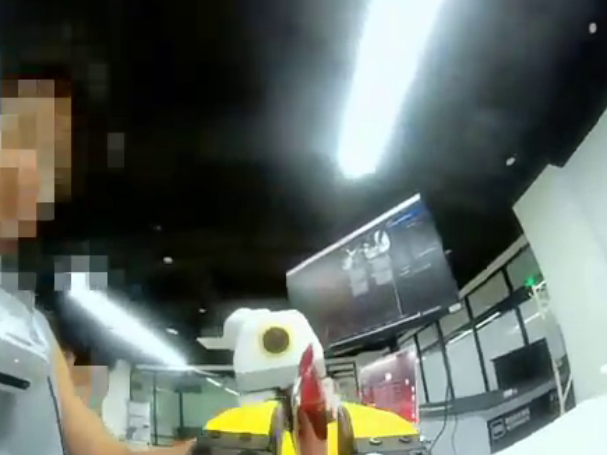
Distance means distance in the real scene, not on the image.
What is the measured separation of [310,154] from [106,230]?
2.307 meters

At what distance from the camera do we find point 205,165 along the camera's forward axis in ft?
7.398

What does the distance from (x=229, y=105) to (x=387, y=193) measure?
154.1 centimetres

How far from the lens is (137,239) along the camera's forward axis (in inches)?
113.05

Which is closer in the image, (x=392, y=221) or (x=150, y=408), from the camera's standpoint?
(x=392, y=221)

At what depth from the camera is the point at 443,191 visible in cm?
254.6

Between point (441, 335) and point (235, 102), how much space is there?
463.9 cm

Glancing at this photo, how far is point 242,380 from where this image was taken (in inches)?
8.56

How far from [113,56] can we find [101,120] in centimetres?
55.2

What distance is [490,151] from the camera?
6.908ft

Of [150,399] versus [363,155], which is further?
[150,399]

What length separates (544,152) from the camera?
2.000 meters

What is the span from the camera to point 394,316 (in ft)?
2.467

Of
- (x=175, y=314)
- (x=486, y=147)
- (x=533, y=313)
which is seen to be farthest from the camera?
(x=175, y=314)

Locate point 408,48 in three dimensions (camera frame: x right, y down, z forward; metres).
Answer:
(0.529, -0.964, 1.271)

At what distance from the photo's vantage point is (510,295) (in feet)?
10.646

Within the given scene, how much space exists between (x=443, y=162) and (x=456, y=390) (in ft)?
12.427

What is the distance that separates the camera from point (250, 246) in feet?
10.291

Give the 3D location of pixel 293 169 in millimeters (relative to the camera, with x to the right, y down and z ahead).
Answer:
(-79, -468, 2344)

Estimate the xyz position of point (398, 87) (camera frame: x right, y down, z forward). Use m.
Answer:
(0.521, -0.810, 1.475)

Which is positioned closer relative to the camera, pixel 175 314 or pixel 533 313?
pixel 533 313

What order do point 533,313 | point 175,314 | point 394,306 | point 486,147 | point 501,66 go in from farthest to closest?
1. point 175,314
2. point 533,313
3. point 486,147
4. point 501,66
5. point 394,306

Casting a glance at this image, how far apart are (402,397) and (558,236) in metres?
2.473
